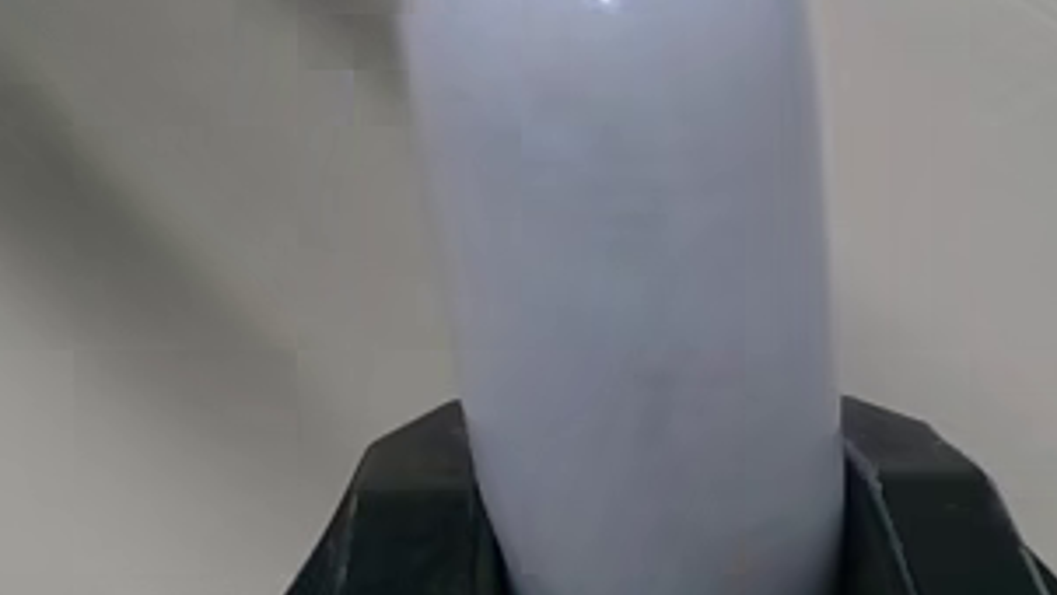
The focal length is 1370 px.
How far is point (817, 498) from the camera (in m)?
0.074
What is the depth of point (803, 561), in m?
0.074
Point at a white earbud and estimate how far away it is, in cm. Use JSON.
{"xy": [610, 75], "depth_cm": 6.6}
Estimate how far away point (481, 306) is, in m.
0.074
